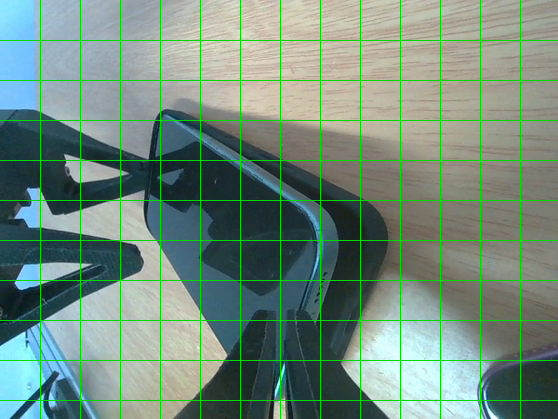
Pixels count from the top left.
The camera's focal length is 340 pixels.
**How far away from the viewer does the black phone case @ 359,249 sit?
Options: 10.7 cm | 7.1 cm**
10.7 cm

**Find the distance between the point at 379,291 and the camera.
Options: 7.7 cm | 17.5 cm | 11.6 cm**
11.6 cm

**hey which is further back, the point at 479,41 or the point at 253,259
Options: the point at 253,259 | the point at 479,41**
the point at 253,259

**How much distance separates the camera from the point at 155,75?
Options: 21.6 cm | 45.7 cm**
21.6 cm

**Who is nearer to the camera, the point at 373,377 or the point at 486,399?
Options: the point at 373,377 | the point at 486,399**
the point at 486,399

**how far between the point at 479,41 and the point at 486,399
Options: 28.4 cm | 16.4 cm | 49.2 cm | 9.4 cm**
9.4 cm

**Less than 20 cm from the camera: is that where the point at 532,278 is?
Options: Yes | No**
Yes

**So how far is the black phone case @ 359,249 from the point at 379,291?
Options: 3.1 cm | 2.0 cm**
2.0 cm

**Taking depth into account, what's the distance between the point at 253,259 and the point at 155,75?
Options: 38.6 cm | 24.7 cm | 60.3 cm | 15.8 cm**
15.8 cm

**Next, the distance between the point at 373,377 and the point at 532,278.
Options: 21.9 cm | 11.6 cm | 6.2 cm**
6.2 cm

